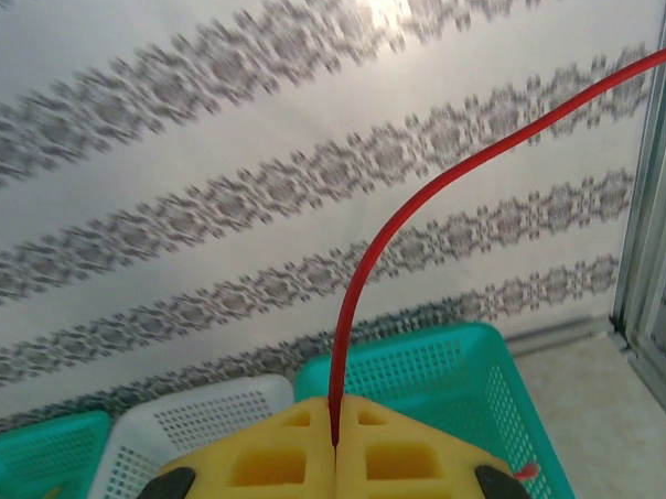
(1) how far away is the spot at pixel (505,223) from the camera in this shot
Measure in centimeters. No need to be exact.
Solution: Around 52 cm
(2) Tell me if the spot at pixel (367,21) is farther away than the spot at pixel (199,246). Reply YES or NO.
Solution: NO
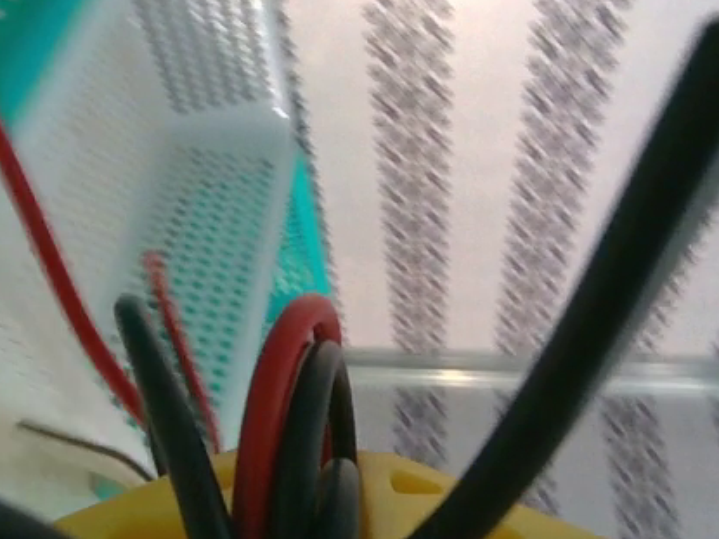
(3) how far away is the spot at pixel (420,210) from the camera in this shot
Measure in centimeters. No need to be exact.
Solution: Around 73 cm
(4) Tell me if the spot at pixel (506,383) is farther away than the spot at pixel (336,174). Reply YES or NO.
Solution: YES
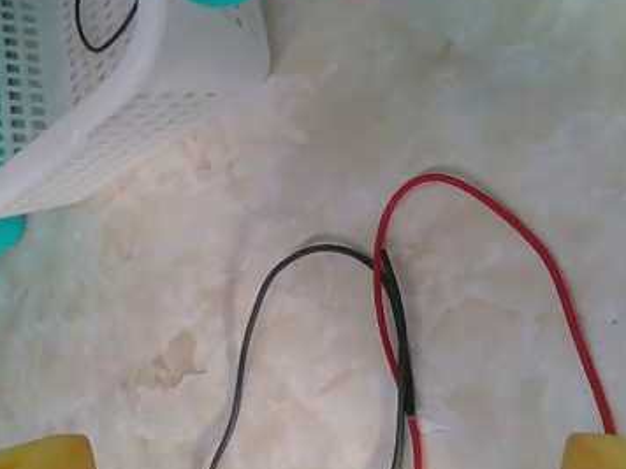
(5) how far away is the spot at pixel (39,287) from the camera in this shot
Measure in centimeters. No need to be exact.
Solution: Around 49 cm
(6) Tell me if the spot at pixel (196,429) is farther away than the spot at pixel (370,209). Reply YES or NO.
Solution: YES
